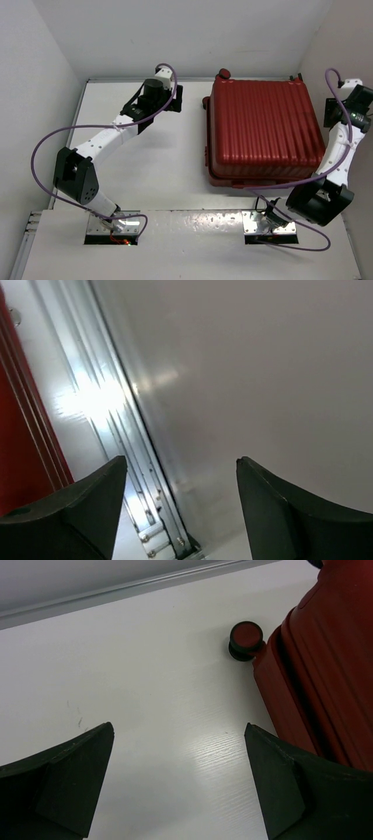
depth to the metal rail at column 111, row 434 (centimetres)	39
front-most of the spot at pixel column 32, row 294, the spot at pixel column 133, row 549	spot at pixel column 32, row 294
the spot at pixel column 32, row 294 / the metal rail at column 111, row 434 distance (centimetres)	22
distance from camera to the spot at pixel column 102, row 351 (centimetres)	39
straight-line distance the spot at pixel column 102, row 351 to the spot at pixel column 133, row 549 (centimetres)	31
